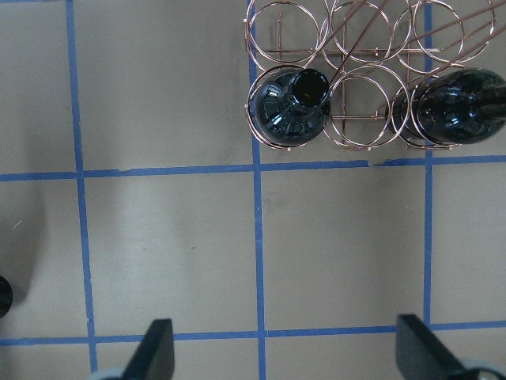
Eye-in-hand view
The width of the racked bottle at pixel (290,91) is 0.069 meters.
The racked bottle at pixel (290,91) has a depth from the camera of 0.249 meters.
